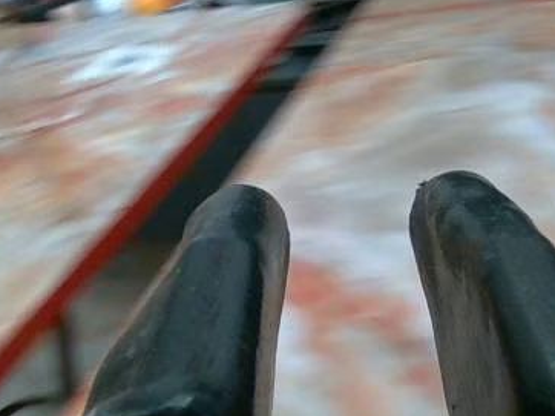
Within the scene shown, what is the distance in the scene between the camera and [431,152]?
388mm

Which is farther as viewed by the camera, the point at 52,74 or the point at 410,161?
the point at 52,74

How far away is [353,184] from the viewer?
14.58 inches

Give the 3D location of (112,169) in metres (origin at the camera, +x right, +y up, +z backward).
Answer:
(-0.121, 0.028, -0.472)

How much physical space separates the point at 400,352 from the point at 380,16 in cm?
60.8

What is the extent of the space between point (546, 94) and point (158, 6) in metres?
0.83

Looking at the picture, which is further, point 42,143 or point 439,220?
point 42,143

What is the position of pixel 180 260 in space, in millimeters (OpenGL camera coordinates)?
(-11, -6, -74)

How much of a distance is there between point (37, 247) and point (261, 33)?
0.50 meters

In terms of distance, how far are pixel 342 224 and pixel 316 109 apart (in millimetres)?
173

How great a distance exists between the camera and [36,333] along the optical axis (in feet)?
1.09

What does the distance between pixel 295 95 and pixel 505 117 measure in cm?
17.6

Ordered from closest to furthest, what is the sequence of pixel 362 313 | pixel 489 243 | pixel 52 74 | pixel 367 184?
pixel 489 243, pixel 362 313, pixel 367 184, pixel 52 74

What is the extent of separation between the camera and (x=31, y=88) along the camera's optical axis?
0.75 metres

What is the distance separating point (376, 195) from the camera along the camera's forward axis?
35.4cm

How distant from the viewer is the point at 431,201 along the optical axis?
0.304 feet

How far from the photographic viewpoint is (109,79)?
0.72m

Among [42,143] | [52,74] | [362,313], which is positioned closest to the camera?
[362,313]

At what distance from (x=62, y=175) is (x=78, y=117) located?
0.14 meters

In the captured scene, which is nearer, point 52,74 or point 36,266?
point 36,266

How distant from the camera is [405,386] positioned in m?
0.23

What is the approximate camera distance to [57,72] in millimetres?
792

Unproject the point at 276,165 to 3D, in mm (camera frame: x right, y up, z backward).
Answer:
(0, 28, -410)
